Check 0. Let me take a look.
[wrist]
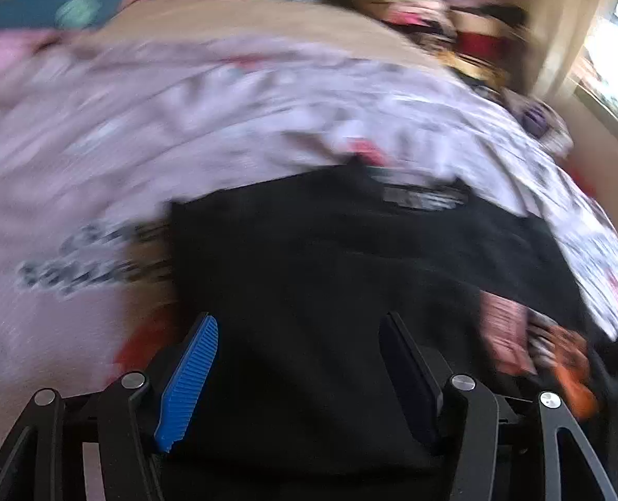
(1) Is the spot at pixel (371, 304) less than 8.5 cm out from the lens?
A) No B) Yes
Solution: A)
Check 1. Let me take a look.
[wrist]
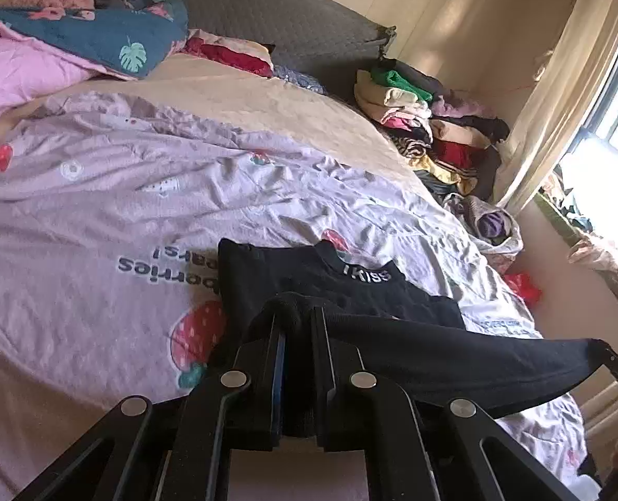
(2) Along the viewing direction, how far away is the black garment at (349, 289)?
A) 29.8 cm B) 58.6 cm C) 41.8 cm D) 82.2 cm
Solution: C)
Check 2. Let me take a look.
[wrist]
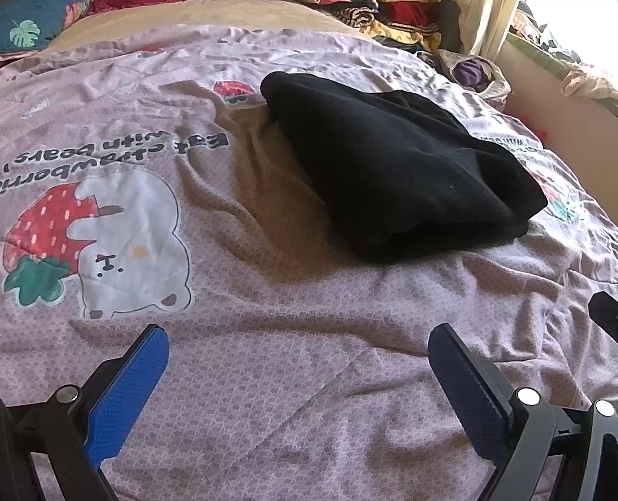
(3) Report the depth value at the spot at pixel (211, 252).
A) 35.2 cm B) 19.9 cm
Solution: B)
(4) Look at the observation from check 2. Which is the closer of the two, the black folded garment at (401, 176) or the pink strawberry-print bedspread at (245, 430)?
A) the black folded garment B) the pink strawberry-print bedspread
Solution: B)
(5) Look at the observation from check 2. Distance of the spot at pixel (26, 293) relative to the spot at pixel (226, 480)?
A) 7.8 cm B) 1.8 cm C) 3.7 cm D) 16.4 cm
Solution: D)
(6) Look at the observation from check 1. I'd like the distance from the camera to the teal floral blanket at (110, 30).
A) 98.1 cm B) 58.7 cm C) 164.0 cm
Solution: B)
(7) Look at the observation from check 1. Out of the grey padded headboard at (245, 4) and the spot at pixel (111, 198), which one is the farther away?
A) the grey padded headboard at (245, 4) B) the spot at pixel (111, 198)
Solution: A)
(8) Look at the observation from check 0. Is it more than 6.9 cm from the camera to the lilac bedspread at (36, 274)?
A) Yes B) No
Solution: A)
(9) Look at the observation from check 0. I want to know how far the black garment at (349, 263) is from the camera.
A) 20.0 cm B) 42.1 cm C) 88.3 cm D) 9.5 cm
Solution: A)
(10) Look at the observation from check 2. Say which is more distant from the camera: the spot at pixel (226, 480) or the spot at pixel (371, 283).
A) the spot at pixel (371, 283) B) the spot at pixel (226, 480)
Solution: A)
